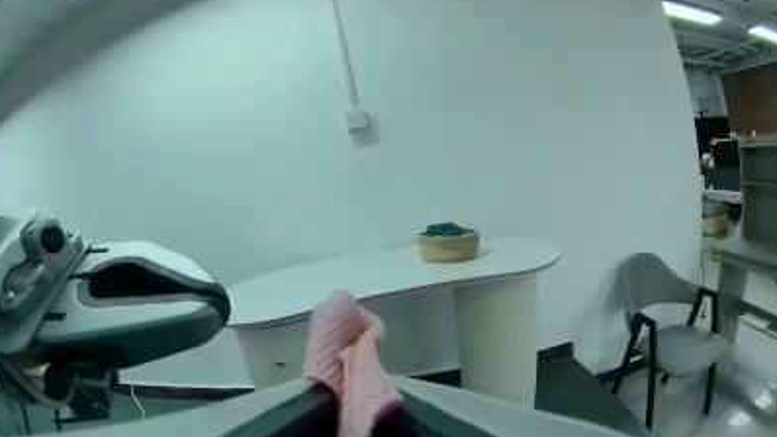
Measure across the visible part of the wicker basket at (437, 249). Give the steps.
Real size: about 19.3 cm
Opposite edges: (419, 246), (478, 246)
Size in pixels = 478 - 419 = 59 px
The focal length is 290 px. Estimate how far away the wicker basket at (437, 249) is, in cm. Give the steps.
Distance = focal length * real size / size in pixels = 290 * 19.3 / 59 = 94.9 cm
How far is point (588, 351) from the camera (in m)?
1.287
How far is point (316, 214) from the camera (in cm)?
131.5
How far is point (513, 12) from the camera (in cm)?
110.4
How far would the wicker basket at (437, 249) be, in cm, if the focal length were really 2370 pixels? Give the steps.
Distance = focal length * real size / size in pixels = 2370 * 19.3 / 59 = 775.3 cm
